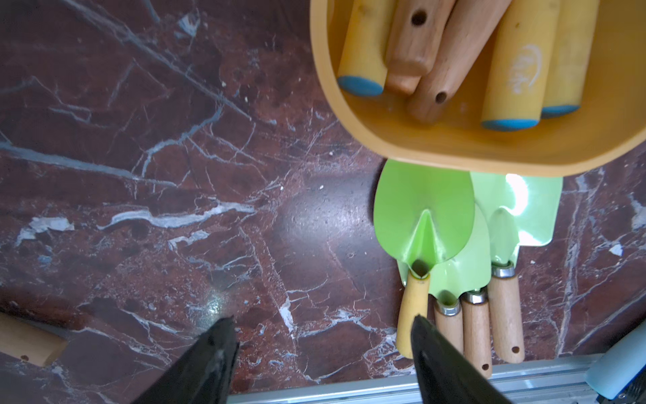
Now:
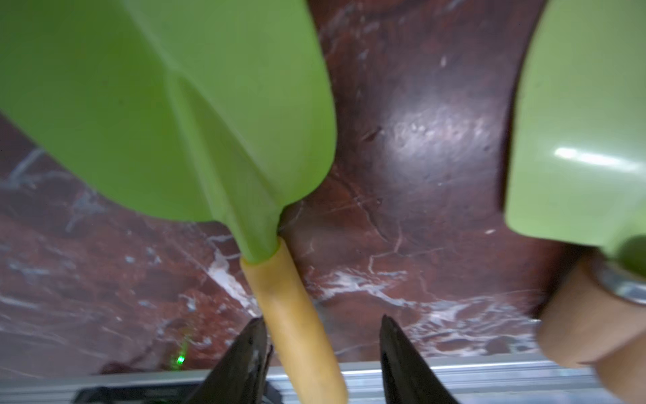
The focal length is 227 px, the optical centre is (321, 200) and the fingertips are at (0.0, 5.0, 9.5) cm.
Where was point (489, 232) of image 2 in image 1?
[400, 289]
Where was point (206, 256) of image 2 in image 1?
[282, 300]
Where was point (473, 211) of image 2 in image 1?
[391, 281]
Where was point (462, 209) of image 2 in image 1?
[387, 280]
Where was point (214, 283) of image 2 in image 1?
[280, 315]
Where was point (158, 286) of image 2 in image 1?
[250, 318]
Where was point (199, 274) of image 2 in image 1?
[274, 310]
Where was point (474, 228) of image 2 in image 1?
[394, 288]
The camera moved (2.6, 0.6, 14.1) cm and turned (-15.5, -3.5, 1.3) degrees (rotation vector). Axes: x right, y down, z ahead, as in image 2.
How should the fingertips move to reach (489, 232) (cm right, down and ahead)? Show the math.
Match in image 1: (400, 289)
Lens distortion: small
With the camera's turn undone = (400, 289) rotated by (15.5, 3.5, -1.3) degrees = (412, 223)
Disparity in x = 412 - 489 = -77 px
Pixels from centre = 412 - 321 = 91 px
Depth = (focal length * move right - pixels from centre * move ahead) / disparity = (227 * 2.6 - 91 * 14.1) / (-77) = (590.2 - 1283.1) / (-77) = -692.9 / (-77) = 9.0 cm
Right of the camera = (x - centre x) * depth / focal length = (489 - 321) * 9.0 / 227 = 6.7 cm
Down from the camera = (y - centre y) * depth / focal length = (232 - 200) * 9.0 / 227 = 1.3 cm
Offset = (right, down, depth) - fingertips = (6.7, 1.3, 9.0) - (0.0, 5.0, 9.5) = (6.7, -3.7, -0.5) cm
Would closing now pinch that exact spot? no
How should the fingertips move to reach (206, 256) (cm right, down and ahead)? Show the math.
Match in image 1: (282, 300)
Lens distortion: small
With the camera's turn undone = (282, 300) rotated by (15.5, 3.5, -1.3) degrees = (300, 233)
Disparity in x = 300 - 206 = 94 px
Pixels from centre = 300 - 321 = -21 px
Depth = (focal length * move right - pixels from centre * move ahead) / disparity = (227 * 2.6 - (-21) * 14.1) / 94 = (590.2 - (-296.1)) / 94 = 886.3 / 94 = 9.4 cm
Right of the camera = (x - centre x) * depth / focal length = (206 - 321) * 9.4 / 227 = -4.8 cm
Down from the camera = (y - centre y) * depth / focal length = (256 - 200) * 9.4 / 227 = 2.3 cm
Offset = (right, down, depth) - fingertips = (-4.8, 2.3, 9.4) - (0.0, 5.0, 9.5) = (-4.8, -2.7, -0.1) cm
Would closing now pinch that exact spot? no
